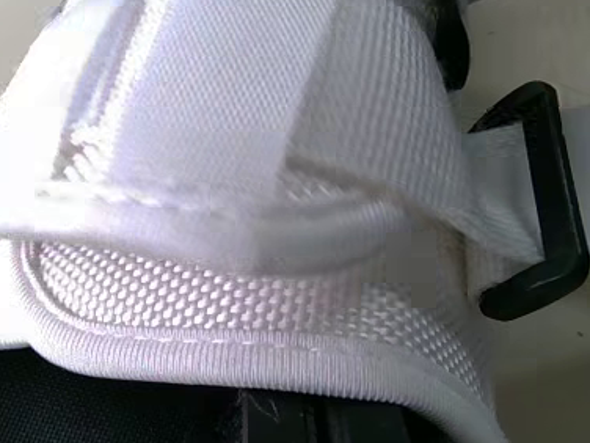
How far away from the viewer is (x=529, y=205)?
94mm

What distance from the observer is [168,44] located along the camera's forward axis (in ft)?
0.247

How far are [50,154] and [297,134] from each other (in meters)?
0.029

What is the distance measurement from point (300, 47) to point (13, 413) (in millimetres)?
67

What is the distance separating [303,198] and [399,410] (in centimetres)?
2.4

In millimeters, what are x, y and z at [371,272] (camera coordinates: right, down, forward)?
(8, 6, 72)

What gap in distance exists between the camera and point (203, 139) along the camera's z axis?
7.0 centimetres

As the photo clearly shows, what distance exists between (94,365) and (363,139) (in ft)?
0.125

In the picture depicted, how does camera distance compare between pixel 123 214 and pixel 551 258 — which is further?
pixel 551 258

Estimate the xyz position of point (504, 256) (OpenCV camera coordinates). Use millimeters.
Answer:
(29, 5, 89)

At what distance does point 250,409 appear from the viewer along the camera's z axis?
6.2cm

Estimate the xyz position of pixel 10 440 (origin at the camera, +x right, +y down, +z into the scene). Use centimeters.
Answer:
(-4.2, 3.2, 8.6)

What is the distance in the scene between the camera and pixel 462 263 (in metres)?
0.083

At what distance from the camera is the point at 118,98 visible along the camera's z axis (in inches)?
2.86

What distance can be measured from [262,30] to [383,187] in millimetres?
26

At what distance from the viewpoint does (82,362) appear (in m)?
0.065

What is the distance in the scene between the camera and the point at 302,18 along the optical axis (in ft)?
0.261

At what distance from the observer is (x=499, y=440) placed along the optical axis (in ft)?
0.252

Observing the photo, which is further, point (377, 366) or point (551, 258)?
point (551, 258)
